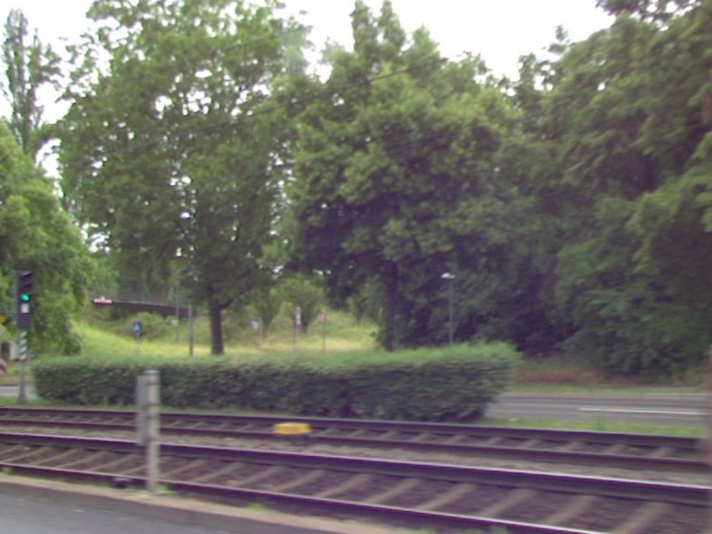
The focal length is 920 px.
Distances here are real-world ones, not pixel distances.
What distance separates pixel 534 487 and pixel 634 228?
17.3 m

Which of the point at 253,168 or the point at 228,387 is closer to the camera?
the point at 228,387

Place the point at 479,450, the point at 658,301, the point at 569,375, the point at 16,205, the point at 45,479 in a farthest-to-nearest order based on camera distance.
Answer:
1. the point at 16,205
2. the point at 569,375
3. the point at 658,301
4. the point at 479,450
5. the point at 45,479

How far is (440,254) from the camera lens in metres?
28.1

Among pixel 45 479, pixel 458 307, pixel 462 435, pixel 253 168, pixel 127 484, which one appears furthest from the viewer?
pixel 458 307

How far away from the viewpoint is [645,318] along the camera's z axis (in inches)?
1016

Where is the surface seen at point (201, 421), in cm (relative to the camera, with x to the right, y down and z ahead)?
(-297, 292, 1761)

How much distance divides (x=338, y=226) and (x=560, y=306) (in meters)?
8.57

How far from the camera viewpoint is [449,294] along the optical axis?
4543cm

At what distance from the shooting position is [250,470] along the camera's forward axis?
10.6m

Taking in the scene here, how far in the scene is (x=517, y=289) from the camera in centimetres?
3892

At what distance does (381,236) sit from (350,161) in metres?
2.59

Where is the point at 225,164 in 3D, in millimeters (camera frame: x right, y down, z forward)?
(-4558, -3444, 32706)

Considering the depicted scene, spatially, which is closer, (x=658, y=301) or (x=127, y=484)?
(x=127, y=484)

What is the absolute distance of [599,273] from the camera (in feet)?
89.3

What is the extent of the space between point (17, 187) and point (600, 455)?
172 feet

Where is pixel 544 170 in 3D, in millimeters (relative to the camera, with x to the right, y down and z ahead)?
(6261, -3077, 30375)

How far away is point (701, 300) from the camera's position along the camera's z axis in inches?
1022

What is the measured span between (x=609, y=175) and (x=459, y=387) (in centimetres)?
1762

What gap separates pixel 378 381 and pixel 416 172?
15.9m

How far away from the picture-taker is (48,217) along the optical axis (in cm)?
5558

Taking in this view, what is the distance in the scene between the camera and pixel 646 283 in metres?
26.3

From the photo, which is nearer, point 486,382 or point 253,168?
point 486,382
